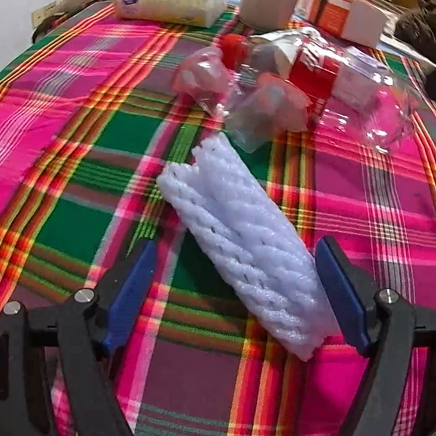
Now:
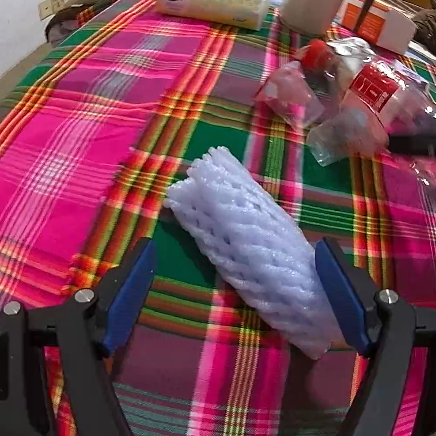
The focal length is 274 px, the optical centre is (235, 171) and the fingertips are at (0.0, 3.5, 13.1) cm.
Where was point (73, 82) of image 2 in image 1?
[24, 82]
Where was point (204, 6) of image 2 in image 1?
[155, 8]
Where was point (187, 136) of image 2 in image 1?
[103, 125]
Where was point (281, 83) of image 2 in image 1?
[199, 71]
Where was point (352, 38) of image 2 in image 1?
[303, 27]
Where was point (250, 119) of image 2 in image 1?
[169, 108]
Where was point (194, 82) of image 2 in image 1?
[125, 77]
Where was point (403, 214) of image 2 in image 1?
[336, 206]
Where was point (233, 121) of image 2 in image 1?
[151, 110]
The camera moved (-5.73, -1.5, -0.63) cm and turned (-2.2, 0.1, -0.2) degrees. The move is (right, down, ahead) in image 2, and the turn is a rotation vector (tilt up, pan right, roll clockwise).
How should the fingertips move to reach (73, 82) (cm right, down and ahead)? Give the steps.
Same point in image 1: (24, 82)
Lens distortion: too large to triangulate
Depth by eye ≈ 18.4 cm
Right of the camera ≈ -13.0 cm
Down from the camera ≈ -7.2 cm
From the fingertips = (right, down, depth) − fingertips = (-13.0, -7.2, 18.4) − (0.0, 3.5, 13.1) = (-13.0, -10.7, 5.3) cm
If I closed now, would that point be between the fingertips? no
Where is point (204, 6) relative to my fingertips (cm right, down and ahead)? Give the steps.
Same point in image 1: (155, 8)
Lens distortion: too large to triangulate
Depth by eye ≈ 26.8 cm
Right of the camera ≈ -3.5 cm
Down from the camera ≈ -18.7 cm
From the fingertips = (right, down, depth) − fingertips = (-3.5, -18.7, 26.8) − (0.0, 3.5, 13.1) = (-3.5, -22.2, 13.7) cm
If I closed now, would that point be between the fingertips? no
